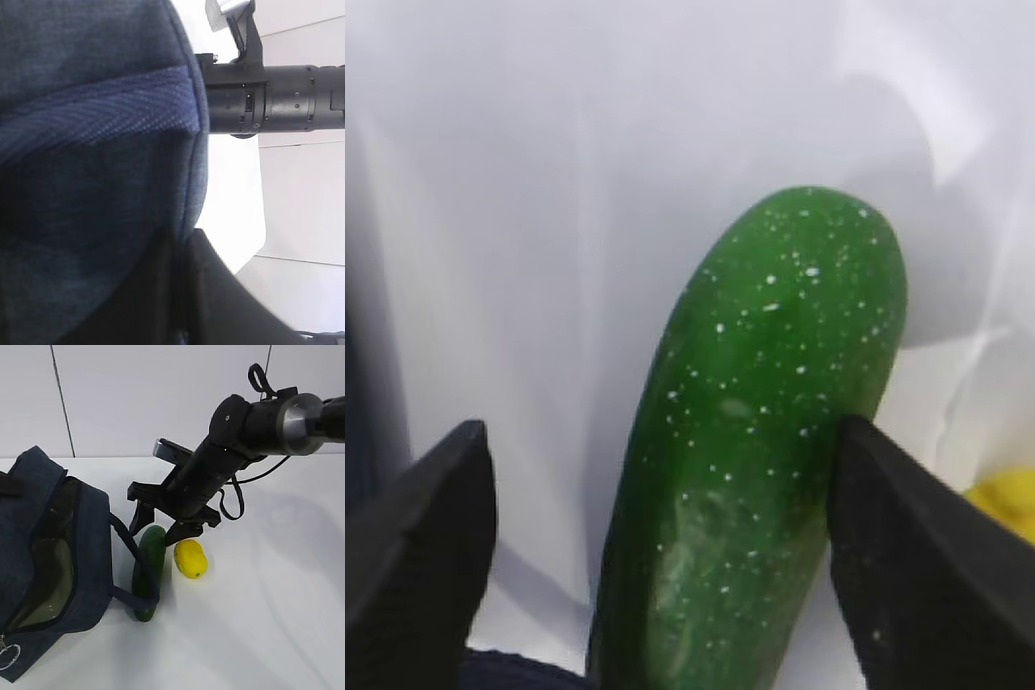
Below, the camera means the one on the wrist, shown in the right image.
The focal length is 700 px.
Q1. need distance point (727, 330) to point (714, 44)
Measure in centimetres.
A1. Around 6.7 centimetres.

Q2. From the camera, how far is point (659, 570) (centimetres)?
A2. 13.5 centimetres from the camera.

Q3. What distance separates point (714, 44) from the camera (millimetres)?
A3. That's 150 millimetres.

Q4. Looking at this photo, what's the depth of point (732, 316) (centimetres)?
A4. 12.3 centimetres from the camera.

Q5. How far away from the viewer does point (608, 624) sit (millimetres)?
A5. Looks like 148 millimetres.

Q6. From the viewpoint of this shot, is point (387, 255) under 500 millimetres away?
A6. Yes.

